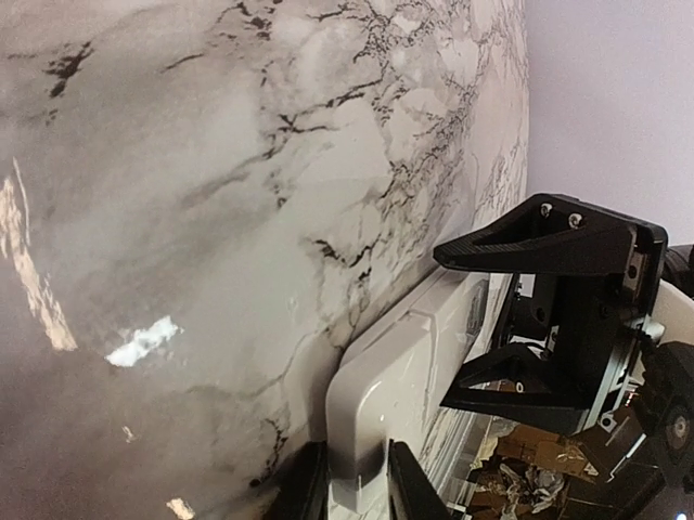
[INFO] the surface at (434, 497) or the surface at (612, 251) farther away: the surface at (612, 251)
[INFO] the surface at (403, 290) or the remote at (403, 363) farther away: the surface at (403, 290)
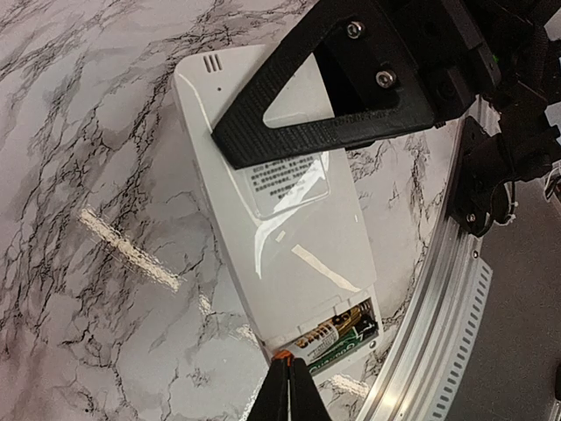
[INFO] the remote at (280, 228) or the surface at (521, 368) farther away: the surface at (521, 368)
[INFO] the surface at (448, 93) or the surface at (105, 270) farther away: the surface at (105, 270)
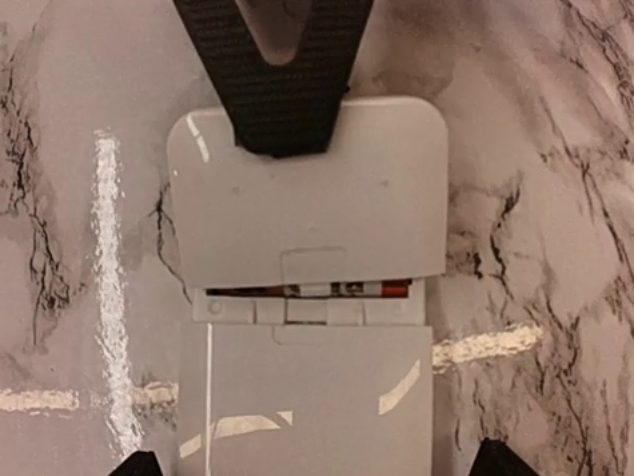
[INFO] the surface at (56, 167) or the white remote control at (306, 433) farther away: the surface at (56, 167)
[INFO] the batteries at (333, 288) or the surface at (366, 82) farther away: the surface at (366, 82)
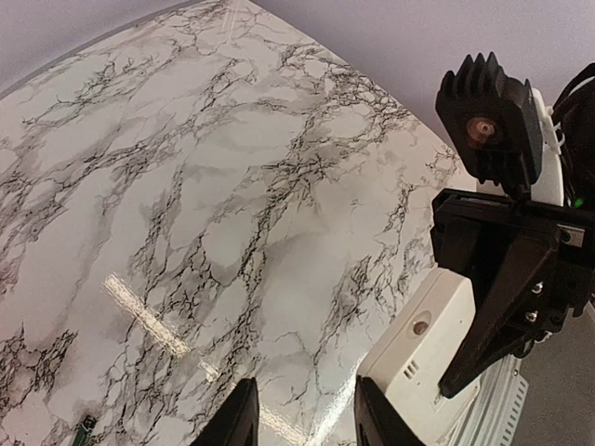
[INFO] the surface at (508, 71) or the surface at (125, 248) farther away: the surface at (508, 71)
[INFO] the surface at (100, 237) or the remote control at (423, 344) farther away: the surface at (100, 237)
